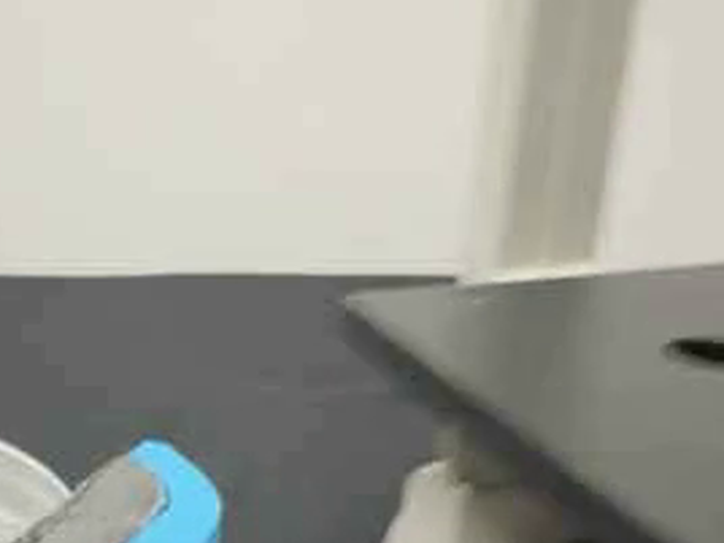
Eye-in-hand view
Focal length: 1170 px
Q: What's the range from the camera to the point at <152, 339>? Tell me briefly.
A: The camera is 78.4 cm from the point at <152, 339>.
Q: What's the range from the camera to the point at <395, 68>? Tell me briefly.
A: The camera is 89.6 cm from the point at <395, 68>.
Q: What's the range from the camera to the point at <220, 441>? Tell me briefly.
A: The camera is 63.8 cm from the point at <220, 441>.
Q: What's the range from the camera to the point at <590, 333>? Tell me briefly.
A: The camera is 32.4 cm from the point at <590, 333>.
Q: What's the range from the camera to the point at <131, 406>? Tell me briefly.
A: The camera is 67.7 cm from the point at <131, 406>.
